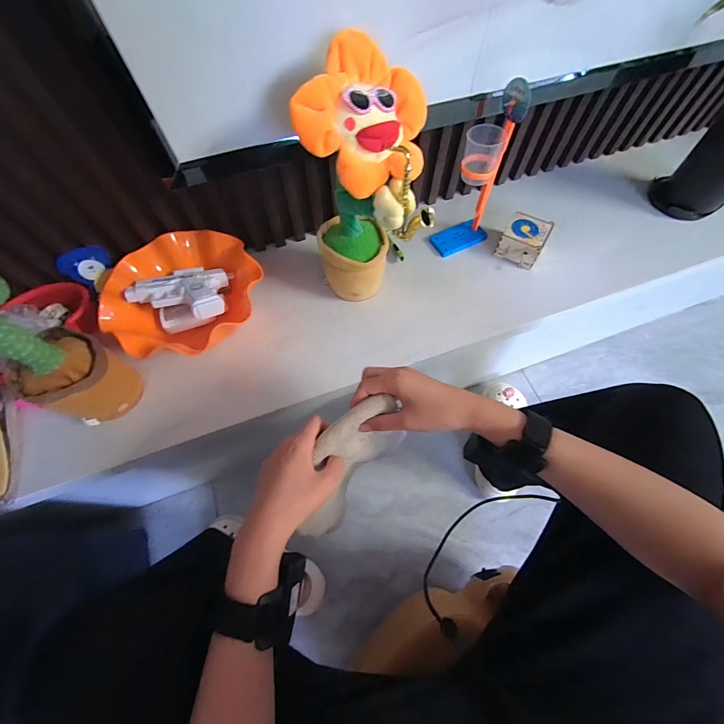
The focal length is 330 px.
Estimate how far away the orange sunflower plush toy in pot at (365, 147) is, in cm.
43.0
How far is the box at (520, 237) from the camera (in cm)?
60.0
